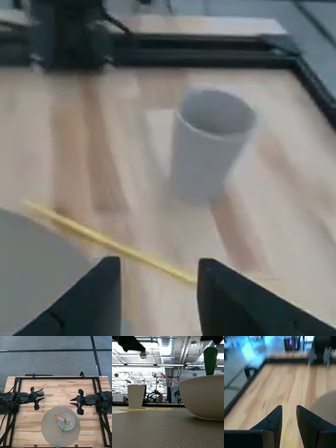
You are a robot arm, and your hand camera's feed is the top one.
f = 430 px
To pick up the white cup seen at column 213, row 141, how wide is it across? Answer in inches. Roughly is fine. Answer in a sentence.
For the white cup seen at column 213, row 141, the width is 3in.
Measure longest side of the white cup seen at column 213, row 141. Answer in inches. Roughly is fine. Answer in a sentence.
The longest side of the white cup seen at column 213, row 141 is approximately 5in.
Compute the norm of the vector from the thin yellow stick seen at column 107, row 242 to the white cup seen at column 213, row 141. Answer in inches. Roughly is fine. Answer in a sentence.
The segment joining the thin yellow stick seen at column 107, row 242 and the white cup seen at column 213, row 141 has a length of 6in.
